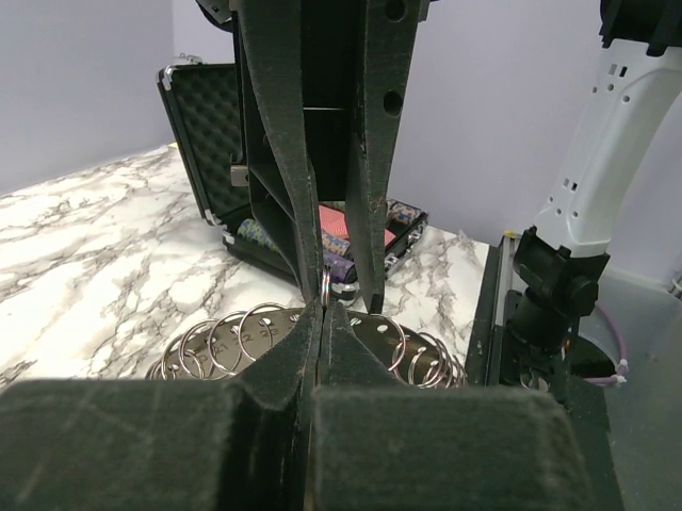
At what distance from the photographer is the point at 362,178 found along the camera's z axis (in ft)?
0.532

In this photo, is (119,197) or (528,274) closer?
(528,274)

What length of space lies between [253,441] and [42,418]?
0.020 meters

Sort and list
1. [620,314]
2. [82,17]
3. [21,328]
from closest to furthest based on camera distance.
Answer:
[21,328], [620,314], [82,17]

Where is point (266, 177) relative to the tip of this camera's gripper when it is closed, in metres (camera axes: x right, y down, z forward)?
(-0.027, -0.055, 0.034)

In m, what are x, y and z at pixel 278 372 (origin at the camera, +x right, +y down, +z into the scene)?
(-0.013, 0.023, 0.085)

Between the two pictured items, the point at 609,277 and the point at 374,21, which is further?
the point at 609,277

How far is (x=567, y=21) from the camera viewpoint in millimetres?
608

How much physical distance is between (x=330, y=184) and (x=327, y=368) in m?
0.135

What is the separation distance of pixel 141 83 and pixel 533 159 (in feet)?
2.466

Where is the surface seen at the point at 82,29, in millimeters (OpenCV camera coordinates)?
(-424, -376, 670)

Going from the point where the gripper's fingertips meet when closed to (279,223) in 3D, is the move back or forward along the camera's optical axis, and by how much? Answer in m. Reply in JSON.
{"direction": "forward", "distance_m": 0.043}

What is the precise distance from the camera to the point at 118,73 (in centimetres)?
75.9

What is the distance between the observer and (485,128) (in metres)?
0.717

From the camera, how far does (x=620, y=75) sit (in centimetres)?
34.3

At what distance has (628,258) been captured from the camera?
0.711 meters

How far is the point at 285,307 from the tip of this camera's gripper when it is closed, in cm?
36.3

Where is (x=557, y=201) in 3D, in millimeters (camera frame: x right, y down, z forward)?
(219, -60, 424)

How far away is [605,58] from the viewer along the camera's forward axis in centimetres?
35.3

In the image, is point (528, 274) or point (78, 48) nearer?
point (528, 274)

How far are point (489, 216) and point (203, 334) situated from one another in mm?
583

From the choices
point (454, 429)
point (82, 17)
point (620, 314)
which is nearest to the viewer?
point (454, 429)

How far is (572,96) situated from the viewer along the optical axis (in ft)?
2.130

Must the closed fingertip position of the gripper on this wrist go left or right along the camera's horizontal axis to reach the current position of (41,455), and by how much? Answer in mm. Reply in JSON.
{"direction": "left", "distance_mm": 16}

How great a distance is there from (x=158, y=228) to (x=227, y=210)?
112 mm

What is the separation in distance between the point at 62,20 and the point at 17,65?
0.333 feet

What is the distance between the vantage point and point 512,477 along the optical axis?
1.16 inches
